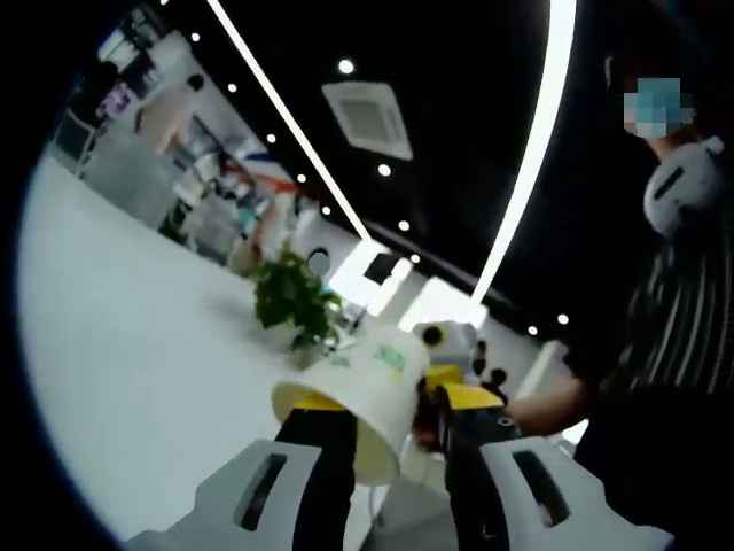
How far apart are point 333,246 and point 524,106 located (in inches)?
190.99

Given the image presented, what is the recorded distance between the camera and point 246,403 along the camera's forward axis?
38.0 centimetres

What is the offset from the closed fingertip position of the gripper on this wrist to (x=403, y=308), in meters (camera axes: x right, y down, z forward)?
(0.221, 0.490, 5.055)

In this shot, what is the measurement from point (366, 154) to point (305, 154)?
6.123 ft

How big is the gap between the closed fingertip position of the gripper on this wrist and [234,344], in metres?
0.621

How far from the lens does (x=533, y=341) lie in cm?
472.6

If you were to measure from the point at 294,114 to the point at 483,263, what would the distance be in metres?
3.980

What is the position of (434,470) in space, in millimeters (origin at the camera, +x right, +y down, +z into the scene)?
(240, 1090, 1103)

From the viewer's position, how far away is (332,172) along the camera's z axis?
4069 mm

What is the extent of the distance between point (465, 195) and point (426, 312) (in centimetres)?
287.4

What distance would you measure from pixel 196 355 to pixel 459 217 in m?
3.395

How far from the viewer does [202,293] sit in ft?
2.102

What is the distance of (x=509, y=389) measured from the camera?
174.31 inches

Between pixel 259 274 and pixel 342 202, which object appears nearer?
pixel 259 274

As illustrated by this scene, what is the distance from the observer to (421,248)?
487.2 cm

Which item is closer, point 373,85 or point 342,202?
point 373,85

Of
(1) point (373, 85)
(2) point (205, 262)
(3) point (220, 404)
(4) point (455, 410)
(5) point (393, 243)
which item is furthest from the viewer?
(5) point (393, 243)

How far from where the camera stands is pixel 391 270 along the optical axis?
223.2 centimetres

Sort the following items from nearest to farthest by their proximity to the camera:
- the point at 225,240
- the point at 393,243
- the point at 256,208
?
1. the point at 225,240
2. the point at 256,208
3. the point at 393,243

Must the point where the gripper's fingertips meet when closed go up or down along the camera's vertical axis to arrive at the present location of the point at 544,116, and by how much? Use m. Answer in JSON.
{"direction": "up", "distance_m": 1.130}

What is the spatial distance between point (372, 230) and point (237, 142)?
359.1 centimetres

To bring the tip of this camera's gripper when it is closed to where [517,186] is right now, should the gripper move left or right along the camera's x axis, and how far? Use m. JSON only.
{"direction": "right", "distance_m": 1.095}

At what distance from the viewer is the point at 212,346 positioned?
1.507 ft

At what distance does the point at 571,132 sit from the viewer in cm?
131.2

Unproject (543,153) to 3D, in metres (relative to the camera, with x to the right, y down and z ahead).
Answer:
(1.096, -0.945, 1.353)

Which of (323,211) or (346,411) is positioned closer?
(346,411)

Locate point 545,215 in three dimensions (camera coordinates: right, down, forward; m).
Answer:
(1.755, -0.776, 2.345)
